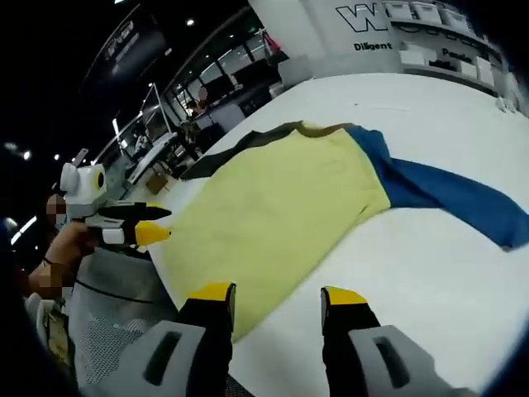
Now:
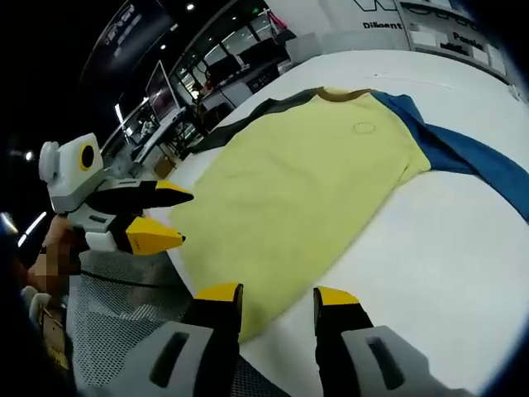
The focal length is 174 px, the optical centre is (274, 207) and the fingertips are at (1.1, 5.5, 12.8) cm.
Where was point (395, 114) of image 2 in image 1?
[363, 152]
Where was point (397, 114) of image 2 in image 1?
[365, 152]
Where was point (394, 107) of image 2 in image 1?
[364, 144]
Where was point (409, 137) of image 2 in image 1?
[373, 176]
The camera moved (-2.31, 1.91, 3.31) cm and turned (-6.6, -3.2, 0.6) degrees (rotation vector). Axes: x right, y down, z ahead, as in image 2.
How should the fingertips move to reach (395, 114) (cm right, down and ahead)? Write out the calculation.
In image 1: (363, 152)
Lens distortion: too large to triangulate
Depth ≈ 17.3 cm
Right of the camera ≈ 16.8 cm
Down from the camera ≈ -12.9 cm
Offset = (right, down, depth) - fingertips = (16.8, -12.9, 17.3) - (1.1, 5.5, 12.8) = (15.7, -18.4, 4.5) cm
Is that point where the fingertips would close? no
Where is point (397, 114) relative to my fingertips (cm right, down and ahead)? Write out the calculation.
In image 1: (365, 152)
Lens distortion: too large to triangulate
Depth ≈ 17.1 cm
Right of the camera ≈ 16.9 cm
Down from the camera ≈ -12.8 cm
Offset = (right, down, depth) - fingertips = (16.9, -12.8, 17.1) - (1.1, 5.5, 12.8) = (15.8, -18.3, 4.3) cm
Is that point where the fingertips would close? no
